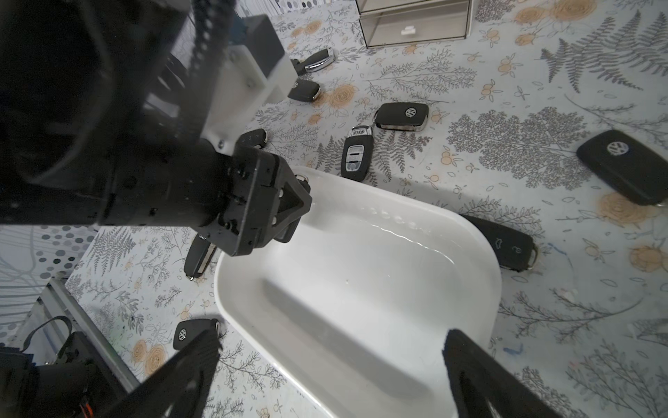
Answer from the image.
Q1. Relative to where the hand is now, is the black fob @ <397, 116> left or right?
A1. right

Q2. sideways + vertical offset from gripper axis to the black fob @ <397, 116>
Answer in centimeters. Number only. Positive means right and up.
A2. 8.4, 5.2

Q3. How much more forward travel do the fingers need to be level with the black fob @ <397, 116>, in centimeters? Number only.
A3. 25.5

